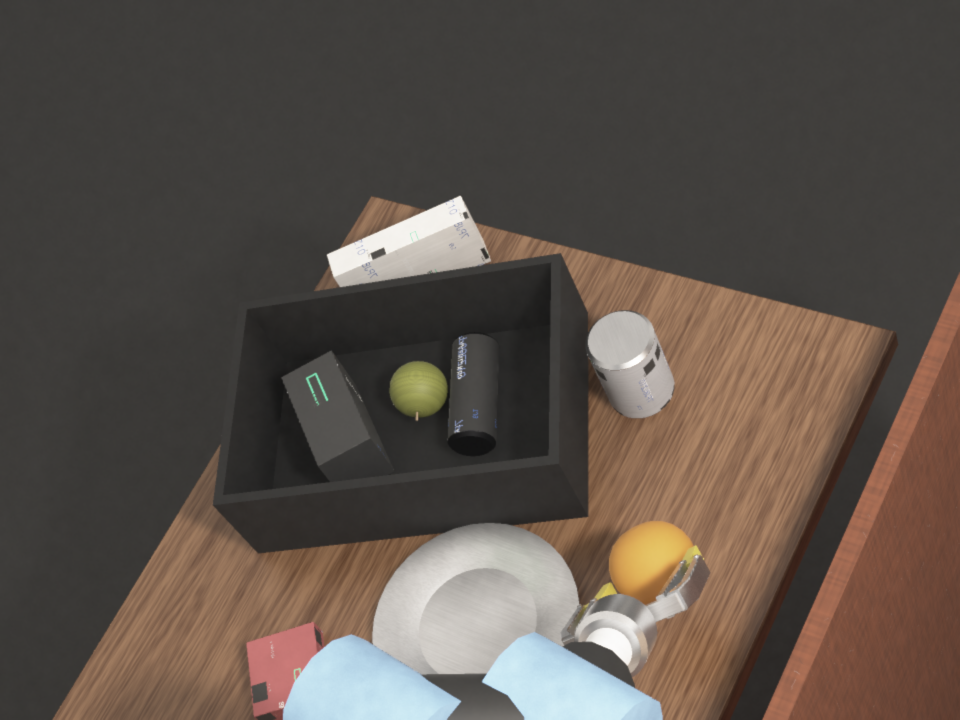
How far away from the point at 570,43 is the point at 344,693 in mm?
1981

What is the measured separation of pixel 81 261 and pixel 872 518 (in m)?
1.983

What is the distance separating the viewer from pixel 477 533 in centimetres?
180.8

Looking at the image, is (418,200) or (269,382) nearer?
(269,382)

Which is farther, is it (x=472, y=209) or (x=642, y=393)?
(x=472, y=209)

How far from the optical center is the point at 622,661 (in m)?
1.350

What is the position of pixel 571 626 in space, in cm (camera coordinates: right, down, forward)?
(8.3, 24.1, 153.4)

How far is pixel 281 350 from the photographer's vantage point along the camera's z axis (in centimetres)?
200.1

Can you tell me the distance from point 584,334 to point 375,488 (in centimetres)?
31.1

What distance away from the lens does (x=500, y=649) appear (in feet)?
5.703

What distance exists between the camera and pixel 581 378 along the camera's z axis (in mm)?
1852

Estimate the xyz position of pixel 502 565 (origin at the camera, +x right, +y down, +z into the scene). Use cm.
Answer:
(2.4, 21.7, 178.7)

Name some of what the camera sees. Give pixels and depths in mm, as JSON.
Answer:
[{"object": "can", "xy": [630, 364], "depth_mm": 1748}]

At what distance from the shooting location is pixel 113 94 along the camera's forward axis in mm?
3354

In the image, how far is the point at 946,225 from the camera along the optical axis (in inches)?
102.82

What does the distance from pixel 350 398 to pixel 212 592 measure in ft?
0.875

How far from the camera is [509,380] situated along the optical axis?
1.912m

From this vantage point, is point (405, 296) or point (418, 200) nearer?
point (405, 296)
